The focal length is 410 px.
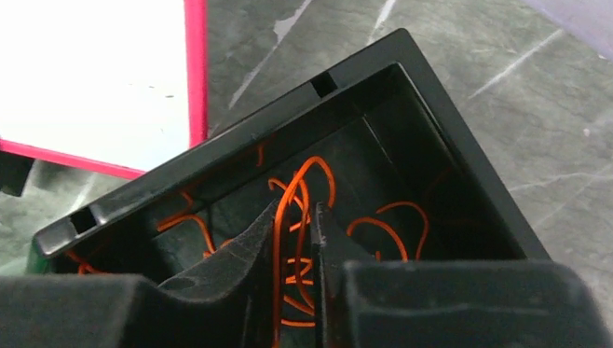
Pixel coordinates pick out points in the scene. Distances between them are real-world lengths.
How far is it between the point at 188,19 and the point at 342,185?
0.113 meters

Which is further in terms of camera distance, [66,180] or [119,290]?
[66,180]

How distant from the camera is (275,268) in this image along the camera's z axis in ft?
0.404

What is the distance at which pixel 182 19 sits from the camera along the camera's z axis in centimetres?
12.6

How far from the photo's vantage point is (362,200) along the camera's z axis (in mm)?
207

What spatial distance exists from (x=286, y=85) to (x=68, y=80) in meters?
0.102

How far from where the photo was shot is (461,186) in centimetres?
14.1

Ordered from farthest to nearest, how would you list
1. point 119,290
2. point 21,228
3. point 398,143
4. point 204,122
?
1. point 21,228
2. point 398,143
3. point 204,122
4. point 119,290

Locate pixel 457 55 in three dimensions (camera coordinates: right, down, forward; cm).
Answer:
(8.3, -6.4, 21.6)

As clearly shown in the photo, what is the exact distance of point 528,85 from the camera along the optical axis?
0.215 m

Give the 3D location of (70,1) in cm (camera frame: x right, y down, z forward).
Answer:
(-7.7, -5.6, 13.0)

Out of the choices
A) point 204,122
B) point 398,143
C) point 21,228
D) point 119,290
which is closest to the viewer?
point 119,290

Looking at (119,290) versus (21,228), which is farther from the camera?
(21,228)

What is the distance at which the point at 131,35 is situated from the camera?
13.2 centimetres

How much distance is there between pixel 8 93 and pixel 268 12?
0.126 meters

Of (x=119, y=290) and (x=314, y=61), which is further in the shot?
(x=314, y=61)

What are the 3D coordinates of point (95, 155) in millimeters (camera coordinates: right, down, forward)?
(-85, -8, 165)

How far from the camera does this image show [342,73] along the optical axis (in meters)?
0.134

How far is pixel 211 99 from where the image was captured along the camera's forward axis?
0.213m

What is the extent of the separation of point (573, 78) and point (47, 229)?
0.255 meters

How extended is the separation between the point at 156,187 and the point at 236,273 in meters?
0.064

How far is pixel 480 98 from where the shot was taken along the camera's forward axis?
0.214 metres

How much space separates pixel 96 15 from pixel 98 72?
0.020 metres
